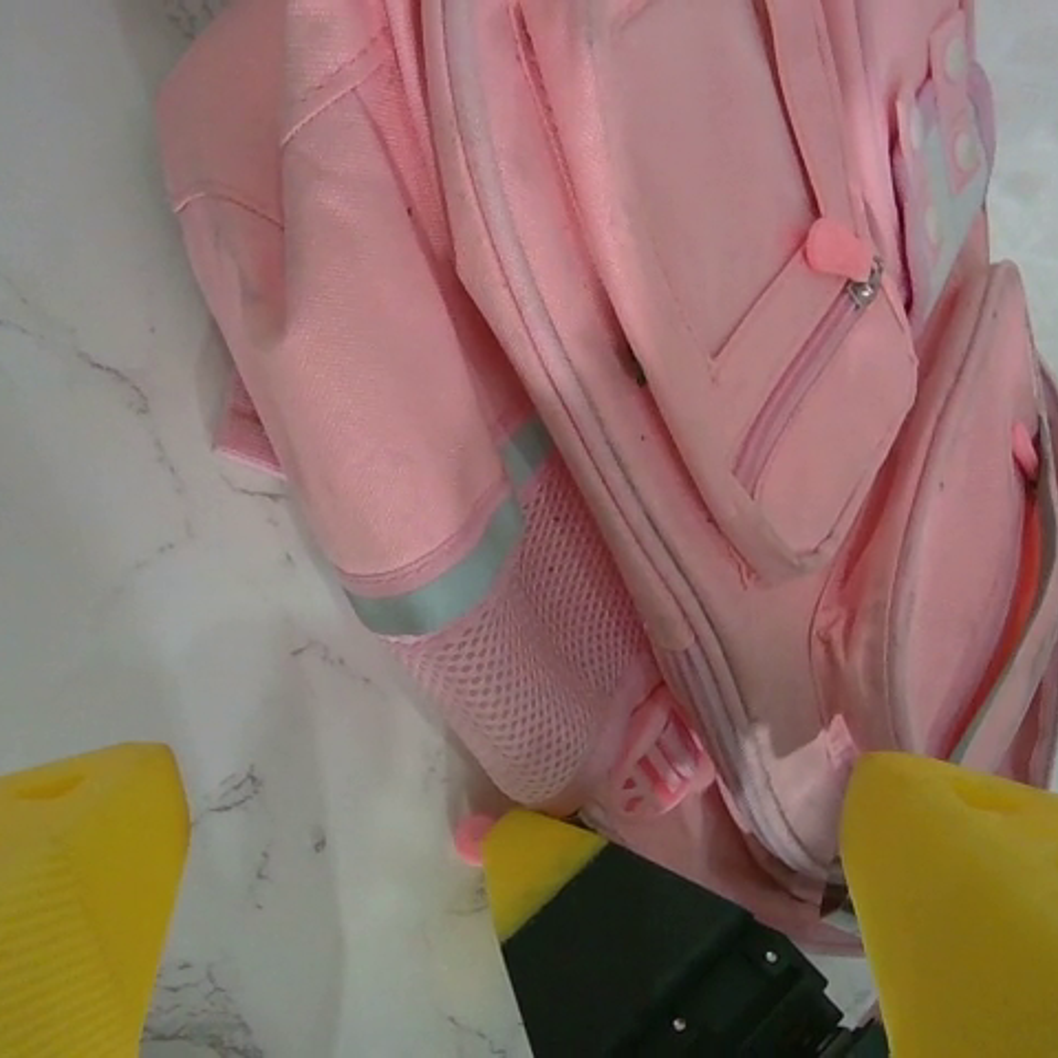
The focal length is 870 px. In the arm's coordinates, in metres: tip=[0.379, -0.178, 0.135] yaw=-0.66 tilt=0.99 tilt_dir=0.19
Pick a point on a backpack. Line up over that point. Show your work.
Backpack: at (686, 331)
Spot straight below the gripper: (106, 728)
Offset right in the picture ≈ 0.084 m
Offset up in the picture ≈ 0.086 m
Picture right, in the arm's axes = (cos(yaw), sin(yaw)) = (cos(-0.66), sin(-0.66)) = (0.790, -0.613)
Picture up, in the arm's axes = (-sin(yaw), cos(yaw)) = (0.613, 0.790)
Move = offset right · picture right + offset up · picture up = 0.084 · (0.790, -0.613) + 0.086 · (0.613, 0.790) = (0.119, 0.016) m
New position = tip + move = (0.379, -0.178) + (0.119, 0.016) = (0.498, -0.162) m
Distance to move = √(0.119² + 0.016²) = 0.120 m
Lined up before the move (within 0.02 m)? 0.120 ≥ 0.02, so no
